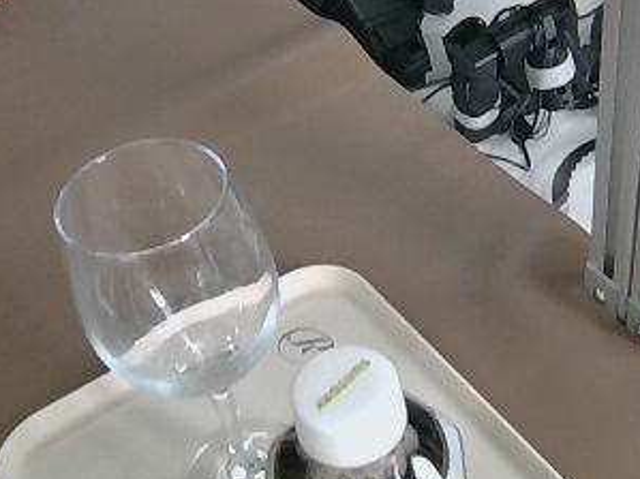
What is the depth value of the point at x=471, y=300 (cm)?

57.4

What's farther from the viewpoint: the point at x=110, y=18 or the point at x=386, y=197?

point at x=110, y=18

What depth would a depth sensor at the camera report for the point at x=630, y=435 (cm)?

49.0

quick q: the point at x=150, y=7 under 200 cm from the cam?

yes

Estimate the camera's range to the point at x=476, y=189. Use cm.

64.5

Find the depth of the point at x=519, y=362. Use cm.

53.5

